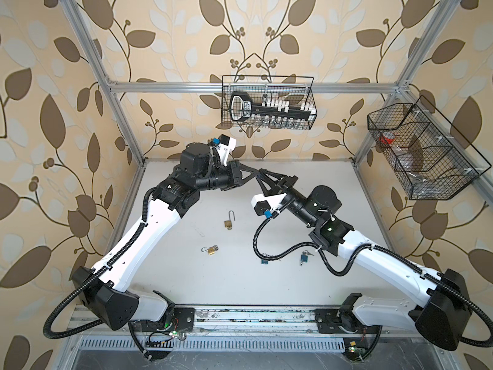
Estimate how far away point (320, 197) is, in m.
0.524
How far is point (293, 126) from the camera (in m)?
0.911
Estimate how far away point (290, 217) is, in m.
0.617
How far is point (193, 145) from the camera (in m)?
0.521
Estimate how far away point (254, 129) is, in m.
1.124
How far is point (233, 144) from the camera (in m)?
0.621
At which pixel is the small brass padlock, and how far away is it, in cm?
(211, 250), 90.6 cm
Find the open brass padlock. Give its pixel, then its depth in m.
(228, 224), 0.984 m
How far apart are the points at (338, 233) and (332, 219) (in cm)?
6.9
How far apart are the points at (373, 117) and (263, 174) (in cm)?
55.1
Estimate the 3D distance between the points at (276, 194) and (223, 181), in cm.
14.4
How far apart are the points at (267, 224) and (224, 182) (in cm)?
15.3
